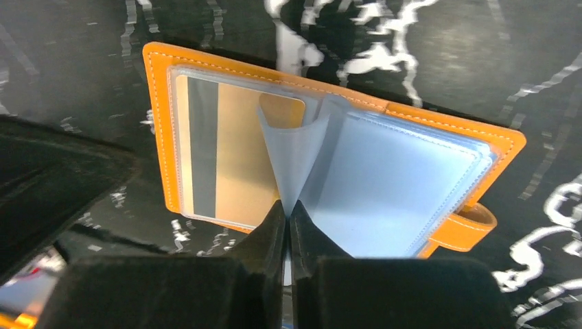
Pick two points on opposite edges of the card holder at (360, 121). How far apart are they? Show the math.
True size ≈ 16.5 cm
Opposite edges: (155, 125), (481, 206)
Apparent size = sqrt((481 - 155)^2 + (206 - 125)^2) = 336 px
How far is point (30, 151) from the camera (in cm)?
10.4
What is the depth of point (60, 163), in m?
0.114
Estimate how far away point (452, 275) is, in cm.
3.2
